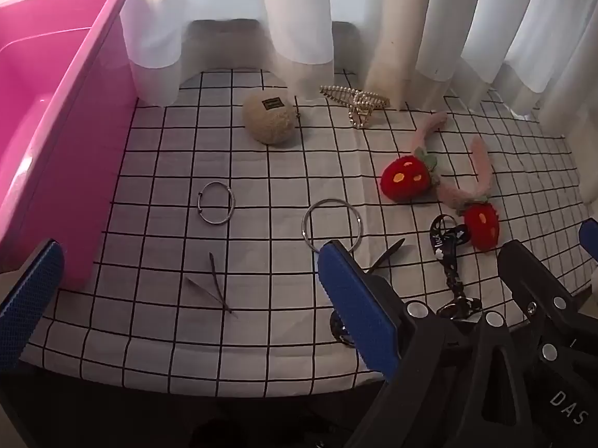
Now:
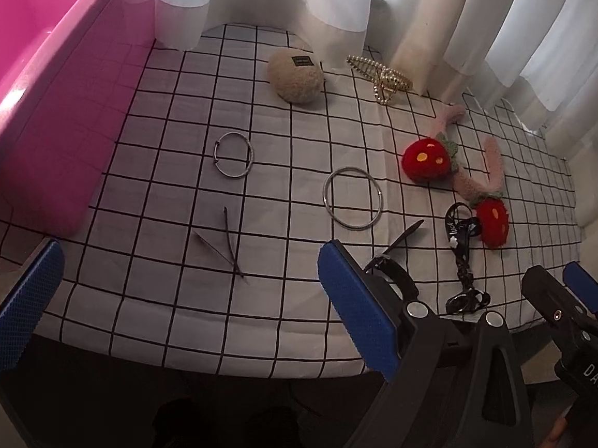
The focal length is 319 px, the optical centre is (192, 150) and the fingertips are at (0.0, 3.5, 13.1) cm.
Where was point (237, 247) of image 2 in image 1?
[225, 286]
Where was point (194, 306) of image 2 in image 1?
[191, 340]
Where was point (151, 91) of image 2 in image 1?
[138, 151]
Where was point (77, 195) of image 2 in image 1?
[82, 252]
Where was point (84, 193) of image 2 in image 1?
[88, 250]
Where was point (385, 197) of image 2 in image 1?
[364, 221]
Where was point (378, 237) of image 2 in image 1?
[360, 261]
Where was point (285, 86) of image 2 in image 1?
[259, 130]
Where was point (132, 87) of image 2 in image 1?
[120, 148]
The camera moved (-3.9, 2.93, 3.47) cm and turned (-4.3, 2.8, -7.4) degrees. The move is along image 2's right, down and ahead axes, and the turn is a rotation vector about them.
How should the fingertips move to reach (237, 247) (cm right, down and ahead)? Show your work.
Same point in image 1: (225, 286)
Lens distortion: small
Without the rotation = (225, 286) rotated by (4.3, -2.8, 7.4) degrees = (193, 260)
Disparity in x = 193 - 237 = -44 px
Pixels from centre = 193 - 192 = 1 px
Depth = (focal length × move right - pixels from centre × move ahead) / disparity = (319 × (-3.9) - 1 × 3.47) / (-44) = (-1244.1 - 3.47) / (-44) = -1247.57 / (-44) = 28.4 cm
Right of the camera ≈ 4.2 cm
Down from the camera ≈ 9.1 cm
From the fingertips = (right, down, depth) - fingertips = (4.2, 9.1, 28.4) - (0.0, 3.5, 13.1) = (4.2, 5.6, 15.3) cm
Between the fingers? no
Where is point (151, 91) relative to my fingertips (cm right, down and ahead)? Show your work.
Same point in image 1: (138, 151)
Lens distortion: small
Without the rotation = (138, 151) rotated by (4.3, -2.8, 7.4) degrees = (124, 119)
Disparity in y = 119 - 91 = 28 px
Pixels from centre = 119 - 150 = -31 px
Depth = (focal length × move down - pixels from centre × move ahead) / disparity = (319 × 2.93 - (-31) × 3.47) / 28 = (934.67 - (-107.57)) / 28 = 1042.24 / 28 = 37.2 cm
Right of the camera = (x - centre x) × depth / focal length = (151 - 192) × 37.2 / 319 = -4.8 cm
Down from the camera = (y - centre y) × depth / focal length = (91 - 150) × 37.2 / 319 = -6.9 cm
From the fingertips = (right, down, depth) - fingertips = (-4.8, -6.9, 37.2) - (0.0, 3.5, 13.1) = (-4.8, -10.4, 24.1) cm
Between the fingers? no
